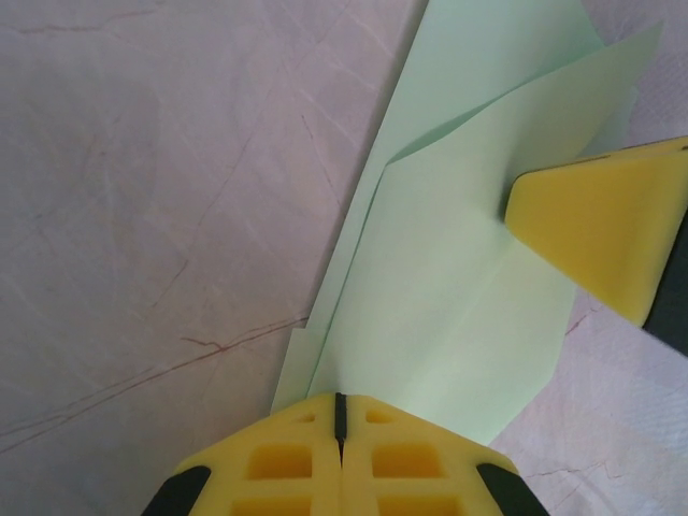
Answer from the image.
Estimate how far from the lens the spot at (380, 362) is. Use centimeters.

9.9

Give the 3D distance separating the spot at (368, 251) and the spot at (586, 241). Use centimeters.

4.6

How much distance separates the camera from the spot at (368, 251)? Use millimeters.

90

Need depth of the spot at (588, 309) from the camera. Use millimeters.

150

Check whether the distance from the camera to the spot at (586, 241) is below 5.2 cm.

no

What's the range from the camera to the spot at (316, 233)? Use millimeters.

82

